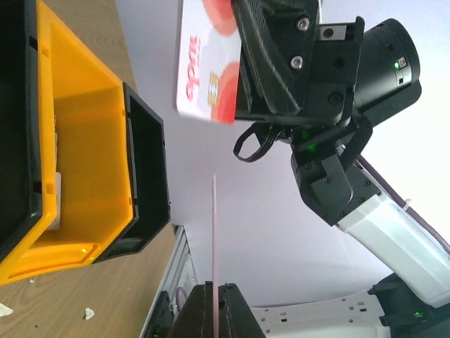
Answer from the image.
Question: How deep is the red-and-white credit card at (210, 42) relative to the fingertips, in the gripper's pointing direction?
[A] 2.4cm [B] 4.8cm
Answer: B

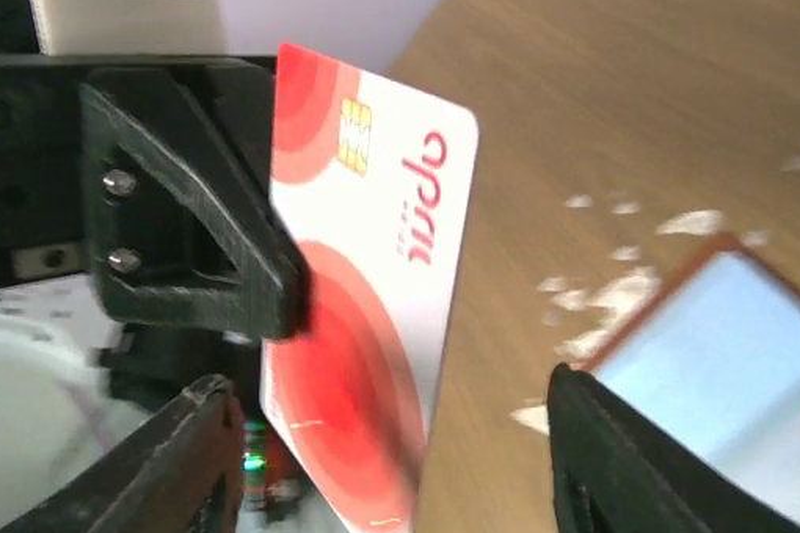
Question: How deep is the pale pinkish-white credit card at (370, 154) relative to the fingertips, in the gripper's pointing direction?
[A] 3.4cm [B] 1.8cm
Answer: B

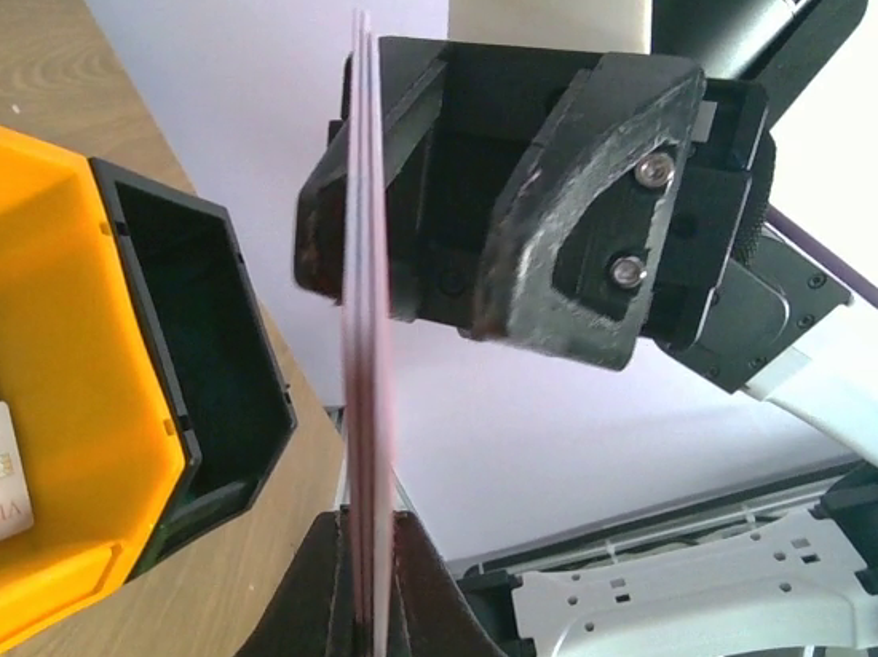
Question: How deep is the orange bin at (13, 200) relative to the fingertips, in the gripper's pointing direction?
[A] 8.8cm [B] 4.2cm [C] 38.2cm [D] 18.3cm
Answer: D

